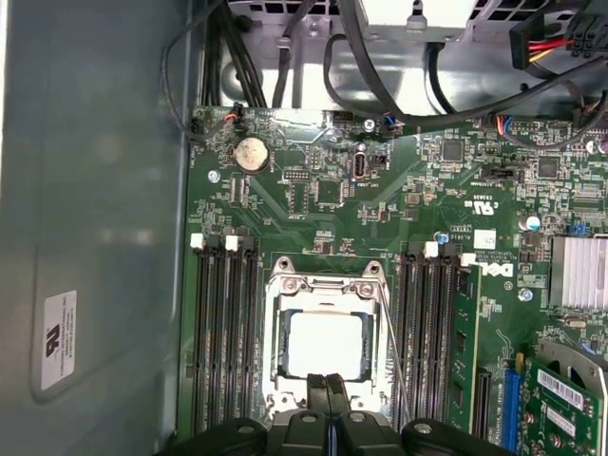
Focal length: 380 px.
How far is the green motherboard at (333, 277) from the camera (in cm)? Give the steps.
Physical size ≈ 22.5 cm
Edges: (185, 273), (550, 284)
Size in the image = √((550 - 185)² + (284 - 273)²) = 365 px
Depth = focal length × physical size / size in the image = 380 × 22.5 / 365 = 23.4 cm
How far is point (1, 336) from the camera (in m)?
0.101
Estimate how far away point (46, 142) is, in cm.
11.3
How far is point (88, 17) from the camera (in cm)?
12.8
